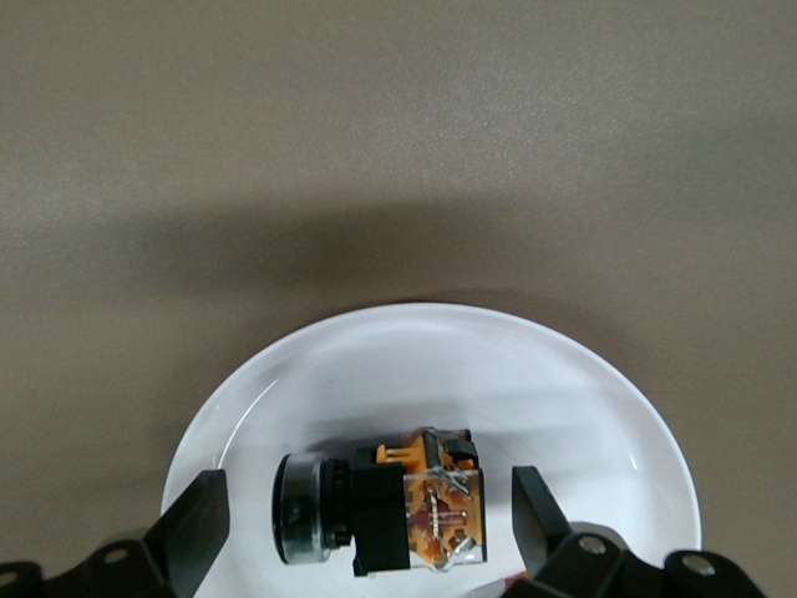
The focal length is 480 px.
Of the two sideways gaps around the pale pink plate seen at (x=523, y=375), is the gap to the left border the smaller one? Format: JSON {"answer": "no"}
Should someone behind the camera, looking the same way, grab the pale pink plate seen at (x=523, y=375) with their left or right hand to avoid reaching across their body? Format: JSON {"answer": "right"}
